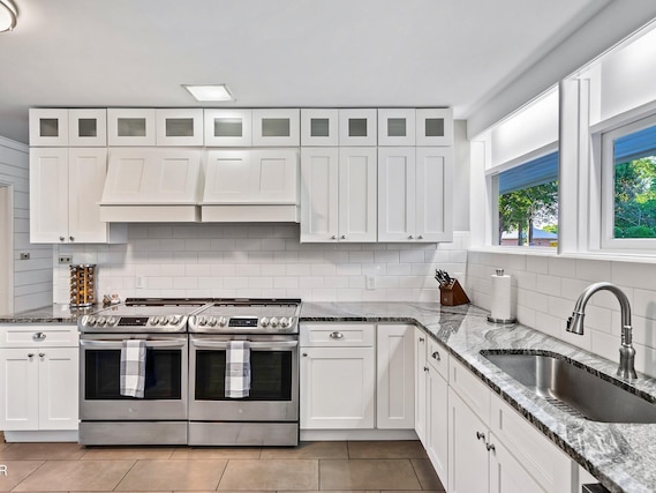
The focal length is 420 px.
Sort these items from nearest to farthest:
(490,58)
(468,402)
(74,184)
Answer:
(468,402), (490,58), (74,184)

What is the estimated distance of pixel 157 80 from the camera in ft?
9.01

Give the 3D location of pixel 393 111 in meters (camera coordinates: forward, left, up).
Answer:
(3.32, -0.52, 1.06)

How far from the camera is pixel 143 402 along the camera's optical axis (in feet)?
9.46

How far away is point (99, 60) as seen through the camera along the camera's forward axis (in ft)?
8.04

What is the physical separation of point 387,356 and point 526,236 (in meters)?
1.29

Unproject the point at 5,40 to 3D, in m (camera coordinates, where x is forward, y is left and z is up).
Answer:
(2.19, 1.69, 1.07)

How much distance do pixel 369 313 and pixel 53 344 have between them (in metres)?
2.24

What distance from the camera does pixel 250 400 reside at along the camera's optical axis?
289 cm

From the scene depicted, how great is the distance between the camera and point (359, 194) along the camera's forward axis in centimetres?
331

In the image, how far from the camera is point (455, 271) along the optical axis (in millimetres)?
3614

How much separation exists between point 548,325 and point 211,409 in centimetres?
220

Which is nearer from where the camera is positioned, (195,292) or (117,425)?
(117,425)

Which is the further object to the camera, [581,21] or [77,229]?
[77,229]

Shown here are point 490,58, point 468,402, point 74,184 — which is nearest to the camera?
point 468,402

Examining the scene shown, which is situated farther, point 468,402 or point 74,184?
point 74,184

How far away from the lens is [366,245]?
11.7ft

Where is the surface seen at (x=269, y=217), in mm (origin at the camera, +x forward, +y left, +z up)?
(3127, 436, 214)

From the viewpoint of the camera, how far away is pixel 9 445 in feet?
9.72

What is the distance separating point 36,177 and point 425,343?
3.16m

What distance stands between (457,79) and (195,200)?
6.64 ft

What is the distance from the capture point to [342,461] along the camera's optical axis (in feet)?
9.05

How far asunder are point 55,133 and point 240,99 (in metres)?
1.50
